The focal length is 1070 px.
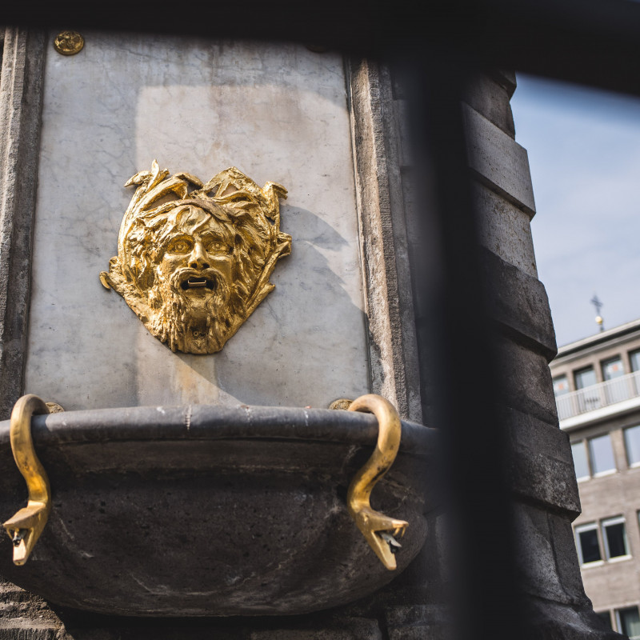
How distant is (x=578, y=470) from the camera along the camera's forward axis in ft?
108

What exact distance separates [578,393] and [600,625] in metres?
30.4

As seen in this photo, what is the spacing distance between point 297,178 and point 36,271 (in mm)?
1258

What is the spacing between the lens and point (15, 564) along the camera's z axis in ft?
10.1

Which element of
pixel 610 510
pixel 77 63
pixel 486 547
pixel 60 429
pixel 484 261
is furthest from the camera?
pixel 610 510

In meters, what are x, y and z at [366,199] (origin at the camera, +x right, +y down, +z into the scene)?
(0.21, -0.55, 4.92)

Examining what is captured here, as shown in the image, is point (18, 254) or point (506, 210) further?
point (506, 210)

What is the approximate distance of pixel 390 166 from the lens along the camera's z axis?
5.02m

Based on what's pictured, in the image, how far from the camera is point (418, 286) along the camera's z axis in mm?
4672

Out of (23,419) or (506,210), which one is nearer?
(23,419)

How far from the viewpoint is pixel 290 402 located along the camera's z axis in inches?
175

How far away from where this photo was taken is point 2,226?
14.9ft

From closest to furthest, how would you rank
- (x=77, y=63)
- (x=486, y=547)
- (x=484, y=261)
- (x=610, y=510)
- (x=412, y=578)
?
(x=486, y=547), (x=484, y=261), (x=412, y=578), (x=77, y=63), (x=610, y=510)

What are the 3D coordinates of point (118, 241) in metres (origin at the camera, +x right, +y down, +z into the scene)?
(-0.88, -0.34, 4.64)

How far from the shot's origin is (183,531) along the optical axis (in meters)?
3.21

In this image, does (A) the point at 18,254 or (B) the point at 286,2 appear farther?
(A) the point at 18,254

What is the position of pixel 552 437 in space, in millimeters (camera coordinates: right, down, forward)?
(1078, 544, 4965)

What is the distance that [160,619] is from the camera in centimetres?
373

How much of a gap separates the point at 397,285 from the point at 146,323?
43.1 inches

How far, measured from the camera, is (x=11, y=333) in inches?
170

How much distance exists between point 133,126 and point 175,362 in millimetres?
1223

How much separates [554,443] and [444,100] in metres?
4.13

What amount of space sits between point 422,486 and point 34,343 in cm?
178
